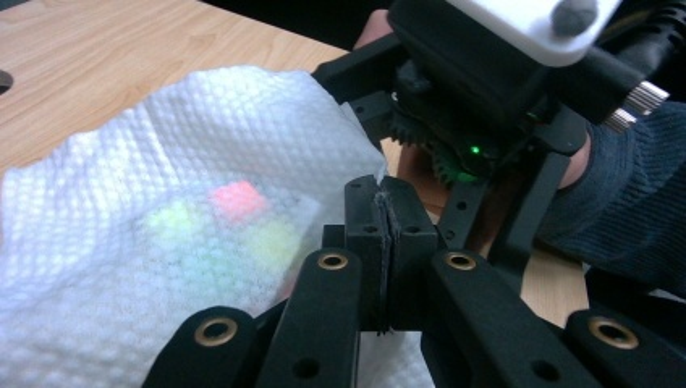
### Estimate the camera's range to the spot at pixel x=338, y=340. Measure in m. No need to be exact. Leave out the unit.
0.05

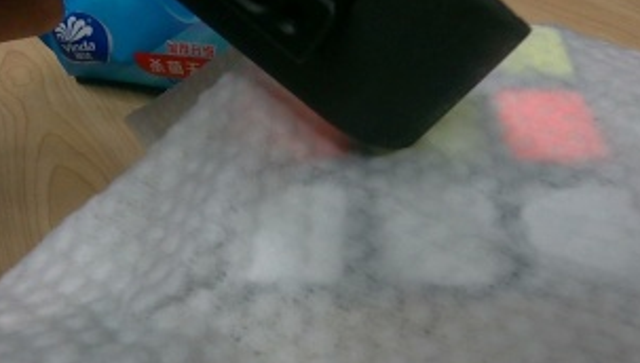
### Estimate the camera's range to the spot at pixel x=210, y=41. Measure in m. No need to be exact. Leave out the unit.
0.23

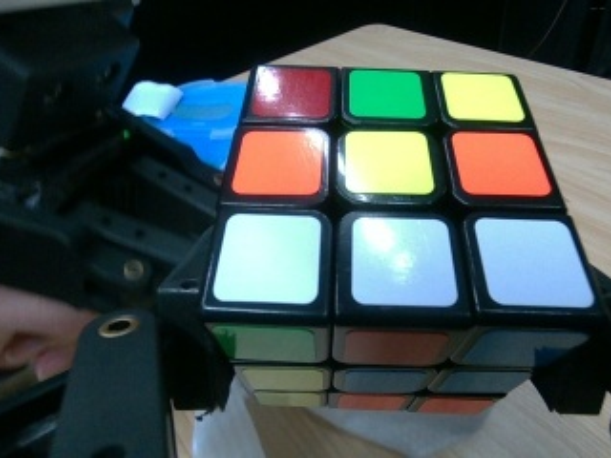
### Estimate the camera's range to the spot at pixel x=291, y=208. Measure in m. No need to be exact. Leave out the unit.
0.07

